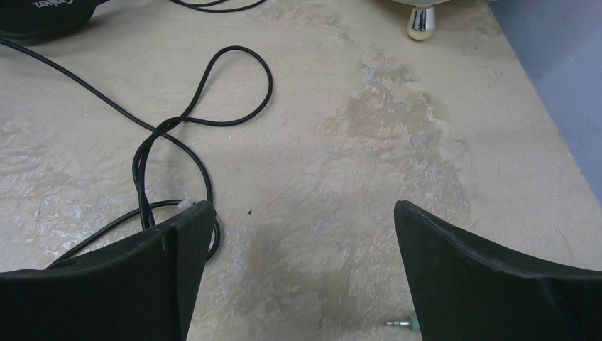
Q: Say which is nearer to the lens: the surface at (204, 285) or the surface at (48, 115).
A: surface at (204, 285)
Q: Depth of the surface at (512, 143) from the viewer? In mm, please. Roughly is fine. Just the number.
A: 249
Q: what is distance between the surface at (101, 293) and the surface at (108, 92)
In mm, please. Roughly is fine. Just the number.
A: 205
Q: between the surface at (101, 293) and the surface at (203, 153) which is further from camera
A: surface at (203, 153)
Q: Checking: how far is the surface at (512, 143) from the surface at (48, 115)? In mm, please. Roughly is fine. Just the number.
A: 350
